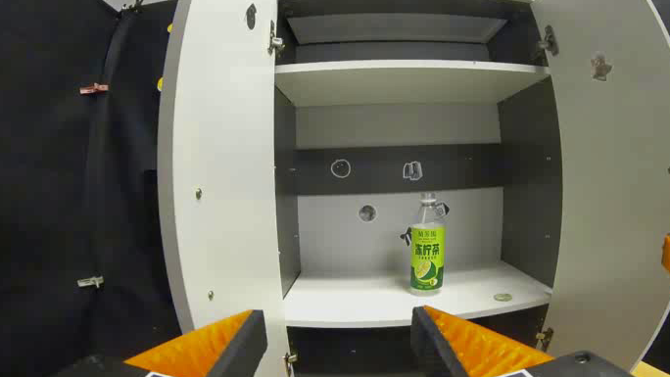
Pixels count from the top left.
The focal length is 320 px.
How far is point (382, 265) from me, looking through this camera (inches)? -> about 30.2 inches
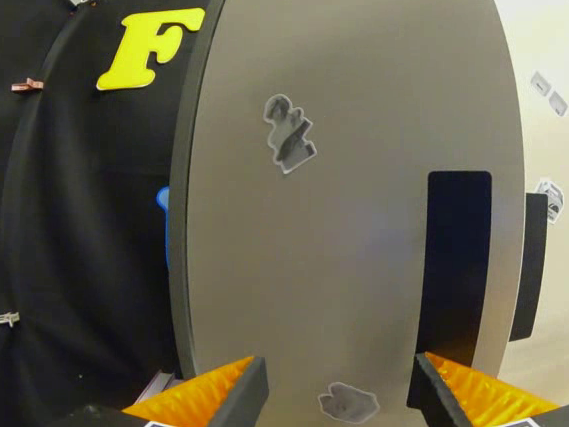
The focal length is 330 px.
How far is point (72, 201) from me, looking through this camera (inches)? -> about 28.2 inches
